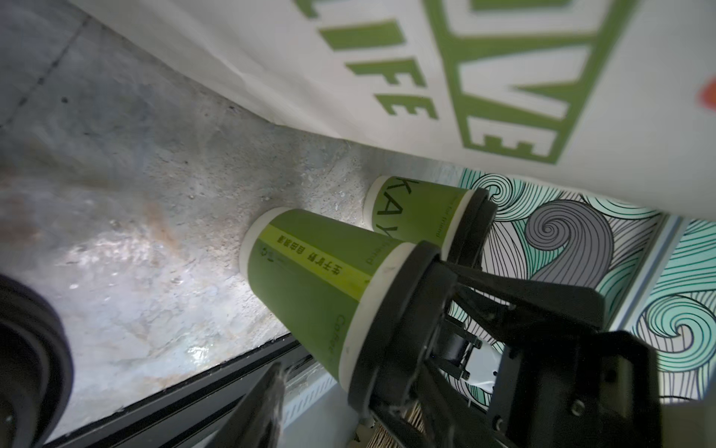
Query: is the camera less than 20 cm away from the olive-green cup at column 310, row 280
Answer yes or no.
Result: yes
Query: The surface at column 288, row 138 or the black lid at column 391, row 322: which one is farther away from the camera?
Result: the surface at column 288, row 138
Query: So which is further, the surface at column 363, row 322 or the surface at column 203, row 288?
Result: the surface at column 203, row 288
